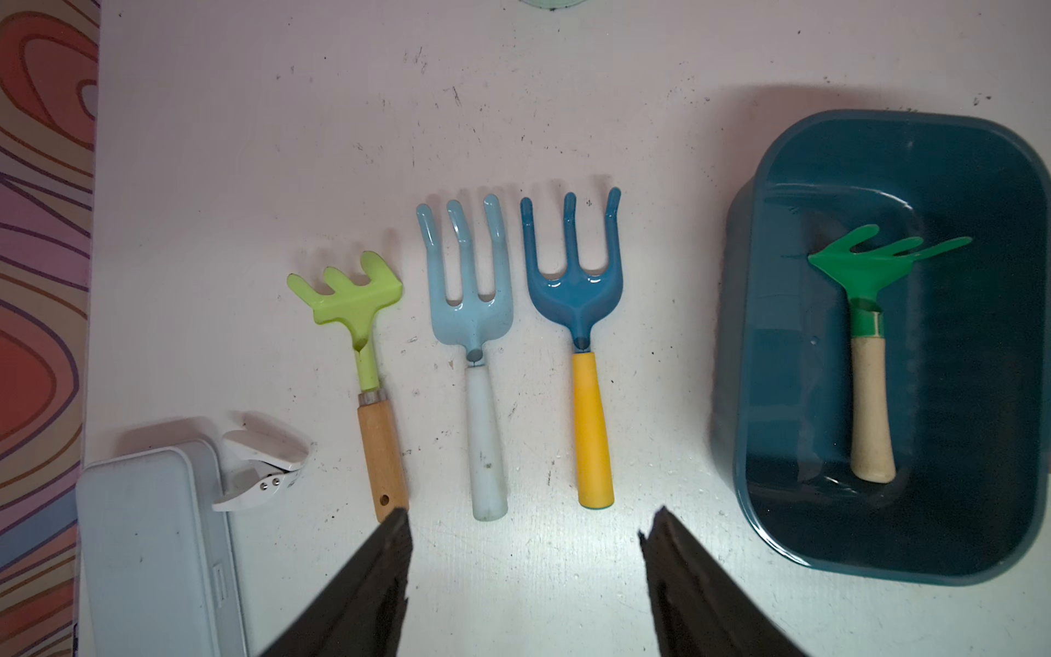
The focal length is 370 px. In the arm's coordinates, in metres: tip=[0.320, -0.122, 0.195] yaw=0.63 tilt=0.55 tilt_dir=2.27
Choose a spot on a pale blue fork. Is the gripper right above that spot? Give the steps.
Pale blue fork: pixel (472, 319)
Spot straight below the gripper: (536, 414)
Offset right in the image ~ -0.048 m
Offset up in the image ~ 0.067 m
Image right, in the arm's axes = (cos(yaw), sin(yaw)) = (cos(0.63), sin(0.63)) = (0.808, 0.589)
Image up, in the arm's axes = (-sin(yaw), cos(yaw)) = (-0.589, 0.808)
Move = offset right * image right + offset up * image up = -0.048 * (0.808, 0.589) + 0.067 * (-0.589, 0.808) = (-0.078, 0.026) m
New position = tip + move = (0.320, -0.122) + (-0.078, 0.026) = (0.242, -0.096) m
Distance to move = sqrt((-0.078)**2 + 0.026**2) = 0.082 m
Lined up (within 0.02 m)? 0.082 >= 0.02, so no
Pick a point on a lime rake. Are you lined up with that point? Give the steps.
Lime rake: pixel (364, 353)
Spot straight below the gripper: (536, 414)
Offset right in the image ~ -0.127 m
Offset up in the image ~ 0.043 m
Image right, in the arm's axes = (cos(yaw), sin(yaw)) = (cos(0.63), sin(0.63)) = (0.808, 0.589)
Image up, in the arm's axes = (-sin(yaw), cos(yaw)) = (-0.589, 0.808)
Move = offset right * image right + offset up * image up = -0.127 * (0.808, 0.589) + 0.043 * (-0.589, 0.808) = (-0.128, -0.040) m
New position = tip + move = (0.320, -0.122) + (-0.128, -0.040) = (0.192, -0.162) m
Distance to move = sqrt((-0.128)**2 + (-0.040)**2) = 0.134 m
Lined up (within 0.02 m)? 0.134 >= 0.02, so no
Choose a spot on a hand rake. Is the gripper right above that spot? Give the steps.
Hand rake: pixel (867, 398)
Spot straight below the gripper: (536, 414)
Offset right in the image ~ 0.225 m
Offset up in the image ~ 0.014 m
Image right, in the arm's axes = (cos(yaw), sin(yaw)) = (cos(0.63), sin(0.63)) = (0.808, 0.589)
Image up, in the arm's axes = (-sin(yaw), cos(yaw)) = (-0.589, 0.808)
Move = offset right * image right + offset up * image up = 0.225 * (0.808, 0.589) + 0.014 * (-0.589, 0.808) = (0.174, 0.144) m
New position = tip + move = (0.320, -0.122) + (0.174, 0.144) = (0.494, 0.022) m
Distance to move = sqrt(0.174**2 + 0.144**2) = 0.226 m
Lined up (within 0.02 m)? 0.226 >= 0.02, so no
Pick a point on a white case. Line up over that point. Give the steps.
White case: pixel (153, 545)
Spot straight below the gripper: (536, 414)
Offset right in the image ~ -0.271 m
Offset up in the image ~ -0.083 m
Image right, in the arm's axes = (cos(yaw), sin(yaw)) = (cos(0.63), sin(0.63)) = (0.808, 0.589)
Image up, in the arm's axes = (-sin(yaw), cos(yaw)) = (-0.589, 0.808)
Move = offset right * image right + offset up * image up = -0.271 * (0.808, 0.589) + (-0.083) * (-0.589, 0.808) = (-0.170, -0.227) m
New position = tip + move = (0.320, -0.122) + (-0.170, -0.227) = (0.150, -0.349) m
Distance to move = sqrt((-0.170)**2 + (-0.227)**2) = 0.284 m
Lined up before the move (within 0.02 m)? 0.284 >= 0.02, so no
